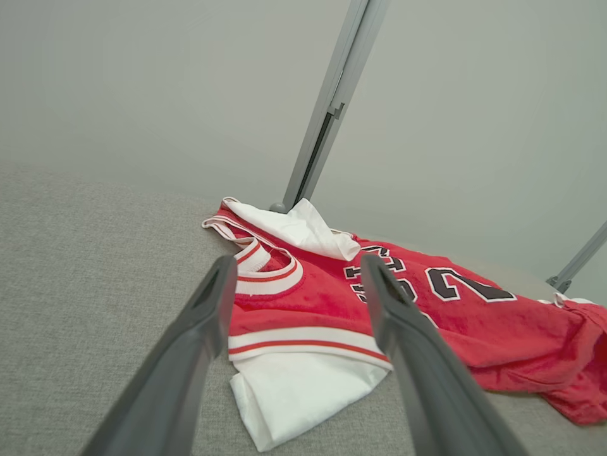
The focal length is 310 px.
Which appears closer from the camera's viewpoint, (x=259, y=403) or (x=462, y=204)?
(x=259, y=403)

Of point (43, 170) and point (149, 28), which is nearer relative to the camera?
point (43, 170)

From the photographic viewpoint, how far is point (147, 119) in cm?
62.9

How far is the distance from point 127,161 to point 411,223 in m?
0.720

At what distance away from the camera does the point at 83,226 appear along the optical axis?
27.5 centimetres

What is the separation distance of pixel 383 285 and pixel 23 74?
76.0 centimetres

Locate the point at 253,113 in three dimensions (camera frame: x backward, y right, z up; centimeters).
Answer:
(-65.9, -10.3, 23.6)

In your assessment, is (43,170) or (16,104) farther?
(16,104)

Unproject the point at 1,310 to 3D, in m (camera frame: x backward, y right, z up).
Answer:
(-0.183, -0.187, -0.051)

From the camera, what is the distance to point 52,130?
0.607 metres

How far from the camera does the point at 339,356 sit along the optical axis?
0.731 feet

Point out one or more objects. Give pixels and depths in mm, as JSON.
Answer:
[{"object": "garment", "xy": [457, 325], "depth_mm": 284}]

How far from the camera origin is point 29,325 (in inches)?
7.12

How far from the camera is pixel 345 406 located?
20.4 centimetres

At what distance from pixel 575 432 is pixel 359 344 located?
225 millimetres

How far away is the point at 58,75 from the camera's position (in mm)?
562

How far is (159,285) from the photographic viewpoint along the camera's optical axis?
24.2 cm

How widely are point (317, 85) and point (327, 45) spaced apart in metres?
0.074
